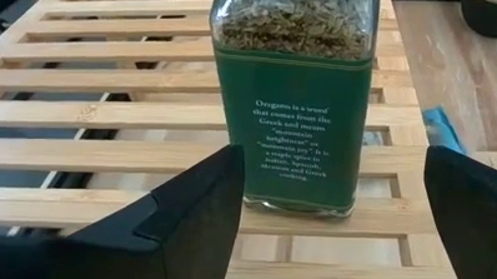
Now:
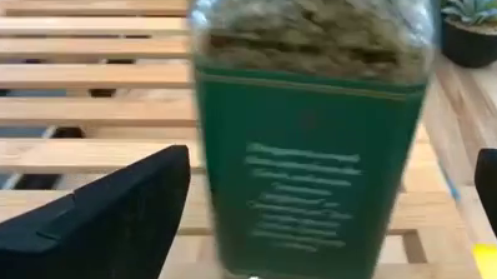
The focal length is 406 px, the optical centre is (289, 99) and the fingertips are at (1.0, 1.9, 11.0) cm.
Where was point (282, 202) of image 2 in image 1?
[279, 142]
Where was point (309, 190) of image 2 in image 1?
[296, 134]
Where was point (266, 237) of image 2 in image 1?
[270, 169]
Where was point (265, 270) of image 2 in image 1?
[271, 196]
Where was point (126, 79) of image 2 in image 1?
[166, 54]
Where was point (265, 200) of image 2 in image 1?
[267, 142]
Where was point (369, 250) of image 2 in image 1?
[345, 180]
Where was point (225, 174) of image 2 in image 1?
[238, 123]
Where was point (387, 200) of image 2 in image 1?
[355, 142]
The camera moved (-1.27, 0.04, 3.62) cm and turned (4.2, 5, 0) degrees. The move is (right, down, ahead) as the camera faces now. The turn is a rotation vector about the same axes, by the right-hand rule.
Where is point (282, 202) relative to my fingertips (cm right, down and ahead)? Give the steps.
Match in image 1: (279, 142)
Lens distortion: small
With the camera's turn undone = (279, 142) rotated by (-4.2, -5, 0) degrees = (243, 173)
Shift in x = 243 − 282 = -39 px
Pixels from centre = 243 − 289 = -46 px
Depth = (focal length × move right − pixels from centre × move ahead) ÷ shift = (406 × (-1.27) − (-46) × 3.62) ÷ (-39) = (-515.62 − (-166.52)) ÷ (-39) = -349.1 ÷ (-39) = 9.0 cm
Right of the camera = (x − centre x) × depth ÷ focal length = (282 − 289) × 9.0 ÷ 406 = -0.2 cm
Down from the camera = (y − centre y) × depth ÷ focal length = (202 − 99) × 9.0 ÷ 406 = 2.3 cm
Offset = (right, down, depth) − fingertips = (-0.2, 2.3, 9.0) − (1.0, 1.9, 11.0) = (-1.2, 0.4, -2.0) cm
If I closed now, would that point be between the fingertips? yes
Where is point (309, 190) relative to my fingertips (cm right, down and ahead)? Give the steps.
Match in image 1: (296, 134)
Lens distortion: small
With the camera's turn undone = (296, 134) rotated by (-4.2, -5, 0) degrees = (260, 164)
Shift in x = 260 − 309 = -49 px
Pixels from centre = 260 − 289 = -29 px
Depth = (focal length × move right − pixels from centre × move ahead) ÷ shift = (406 × (-1.27) − (-29) × 3.62) ÷ (-49) = (-515.62 − (-104.98)) ÷ (-49) = -410.64 ÷ (-49) = 8.4 cm
Right of the camera = (x − centre x) × depth ÷ focal length = (309 − 289) × 8.4 ÷ 406 = 0.4 cm
Down from the camera = (y − centre y) × depth ÷ focal length = (190 − 99) × 8.4 ÷ 406 = 1.9 cm
Offset = (right, down, depth) − fingertips = (0.4, 1.9, 8.4) − (1.0, 1.9, 11.0) = (-0.6, 0.0, -2.6) cm
If I closed now, would that point be between the fingertips? yes
